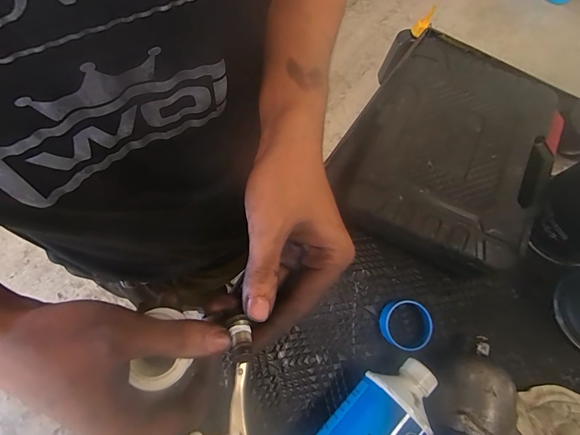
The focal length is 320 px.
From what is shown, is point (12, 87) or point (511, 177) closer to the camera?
point (12, 87)

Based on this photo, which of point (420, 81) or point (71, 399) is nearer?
point (71, 399)

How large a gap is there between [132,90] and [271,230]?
12.1cm

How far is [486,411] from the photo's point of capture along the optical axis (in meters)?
0.266

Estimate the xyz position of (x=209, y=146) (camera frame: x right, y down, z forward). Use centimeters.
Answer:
(-6.6, -5.8, 26.5)

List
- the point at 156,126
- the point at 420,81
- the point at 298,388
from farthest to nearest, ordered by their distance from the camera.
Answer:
1. the point at 420,81
2. the point at 298,388
3. the point at 156,126

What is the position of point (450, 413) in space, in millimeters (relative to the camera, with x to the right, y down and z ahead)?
(137, 167, 277)

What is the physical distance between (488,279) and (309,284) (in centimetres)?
26.9

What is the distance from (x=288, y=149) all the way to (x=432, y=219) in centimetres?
18.5

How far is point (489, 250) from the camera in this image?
0.312 metres

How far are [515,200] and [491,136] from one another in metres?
0.076

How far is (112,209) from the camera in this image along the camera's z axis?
255 mm

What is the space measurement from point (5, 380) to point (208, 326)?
10.3cm

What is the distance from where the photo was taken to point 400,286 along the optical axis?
1.152 ft

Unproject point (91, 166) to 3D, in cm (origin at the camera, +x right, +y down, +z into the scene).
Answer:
(-13.6, -3.5, 22.3)

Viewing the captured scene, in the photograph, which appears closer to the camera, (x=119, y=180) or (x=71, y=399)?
(x=71, y=399)

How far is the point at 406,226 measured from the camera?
1.068ft

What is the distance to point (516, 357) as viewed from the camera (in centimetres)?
33.9

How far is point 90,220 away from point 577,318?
1.544 feet

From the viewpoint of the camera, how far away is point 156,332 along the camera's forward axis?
0.178 metres

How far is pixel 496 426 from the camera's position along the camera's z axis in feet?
0.862

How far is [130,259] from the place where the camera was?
0.342 m

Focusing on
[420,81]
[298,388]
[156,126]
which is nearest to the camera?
[156,126]
